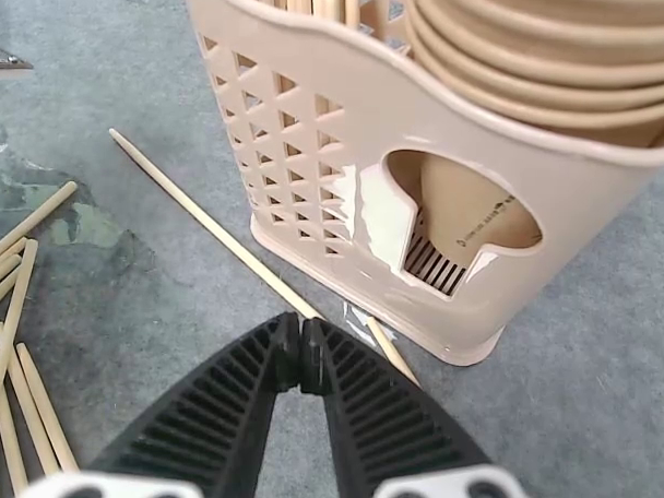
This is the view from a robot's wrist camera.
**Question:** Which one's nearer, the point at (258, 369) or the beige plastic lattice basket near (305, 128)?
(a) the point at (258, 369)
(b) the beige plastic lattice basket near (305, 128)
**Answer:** (a)

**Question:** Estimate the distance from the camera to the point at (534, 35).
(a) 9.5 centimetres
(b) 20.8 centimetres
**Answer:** (a)

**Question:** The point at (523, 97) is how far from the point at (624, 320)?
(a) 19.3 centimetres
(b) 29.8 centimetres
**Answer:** (a)

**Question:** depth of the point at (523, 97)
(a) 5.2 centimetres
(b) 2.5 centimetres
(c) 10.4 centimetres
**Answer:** (c)

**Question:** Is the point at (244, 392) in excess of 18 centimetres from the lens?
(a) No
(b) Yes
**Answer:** (a)

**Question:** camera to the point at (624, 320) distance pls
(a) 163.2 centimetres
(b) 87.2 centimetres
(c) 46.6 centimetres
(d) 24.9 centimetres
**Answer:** (d)

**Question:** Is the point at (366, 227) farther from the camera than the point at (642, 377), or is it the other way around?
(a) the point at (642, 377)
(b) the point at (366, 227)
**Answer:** (a)

